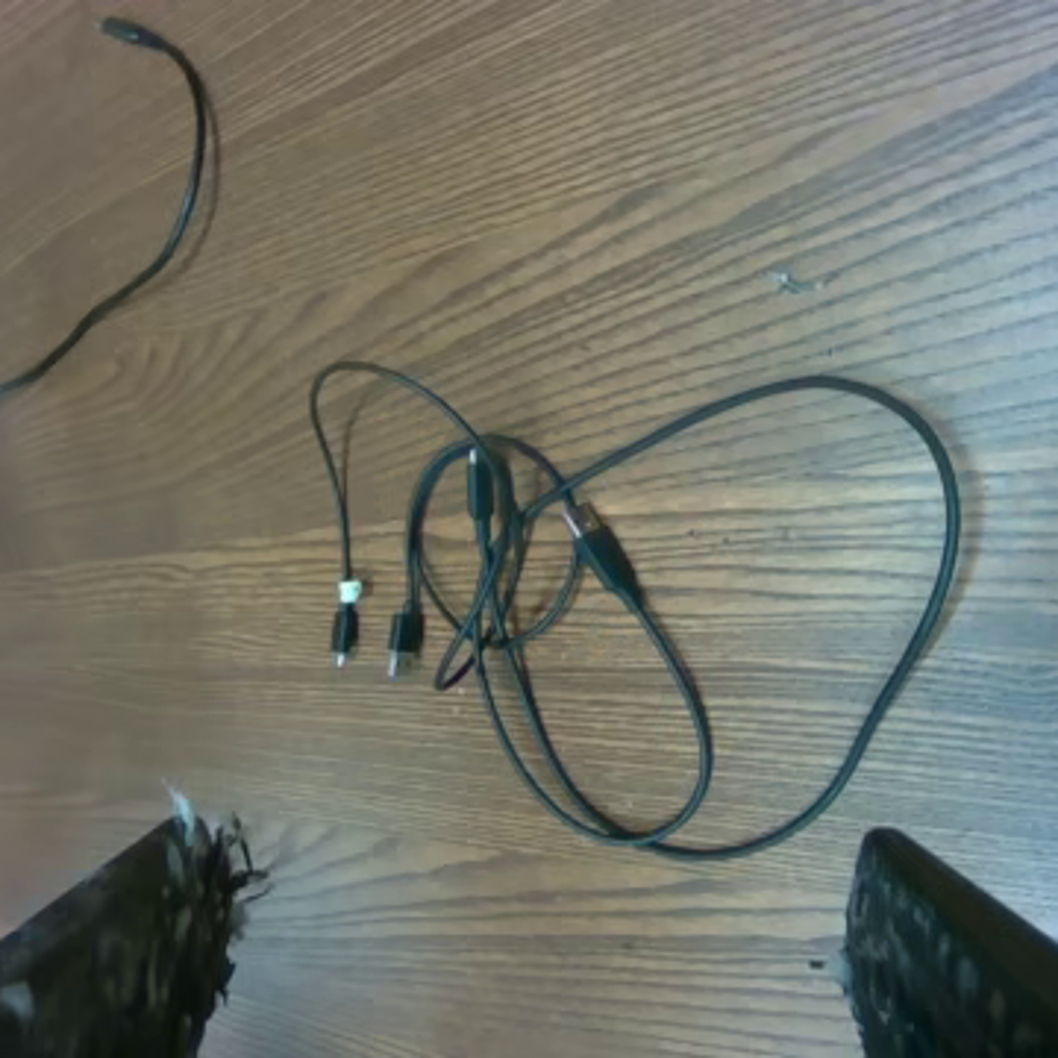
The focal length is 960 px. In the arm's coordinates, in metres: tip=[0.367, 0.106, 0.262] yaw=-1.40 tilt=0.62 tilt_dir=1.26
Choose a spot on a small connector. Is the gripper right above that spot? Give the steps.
Small connector: pixel (407, 621)
Spot straight below the gripper: (984, 525)
Offset right in the image ≈ -0.255 m
Offset up in the image ≈ -0.070 m
Image right, in the arm's axes = (cos(yaw), sin(yaw)) = (cos(-1.40), sin(-1.40)) = (0.170, -0.985)
Image up, in the arm's axes = (-sin(yaw), cos(yaw)) = (0.985, 0.170)
Move = offset right × image right + offset up × image up = -0.255 × (0.170, -0.985) + (-0.070) × (0.985, 0.170) = (-0.112, 0.239) m
Goal = tip + move = (0.367, 0.106) + (-0.112, 0.239) = (0.255, 0.345) m
Length of the move = √((-0.112)² + 0.239²) = 0.264 m
Lined up (within 0.02 m)? 0.264 ≥ 0.02, so no
